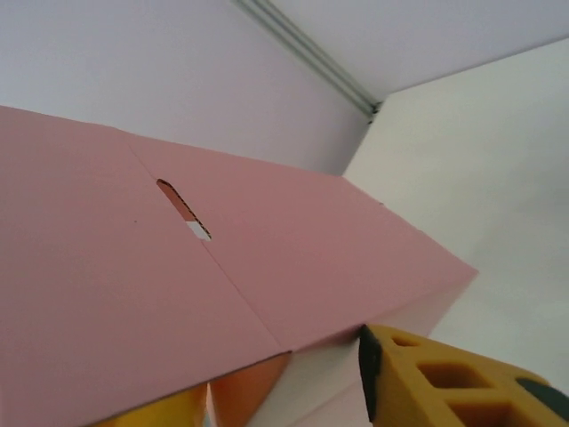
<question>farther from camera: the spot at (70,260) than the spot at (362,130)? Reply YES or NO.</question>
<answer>NO</answer>
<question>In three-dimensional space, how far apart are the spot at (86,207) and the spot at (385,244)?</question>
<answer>109 mm</answer>
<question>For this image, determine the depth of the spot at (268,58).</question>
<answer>740 mm</answer>
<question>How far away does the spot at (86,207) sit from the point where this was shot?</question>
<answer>81 mm</answer>
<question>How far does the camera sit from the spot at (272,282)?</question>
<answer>87 mm</answer>
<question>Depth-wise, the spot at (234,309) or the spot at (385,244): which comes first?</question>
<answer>the spot at (234,309)</answer>
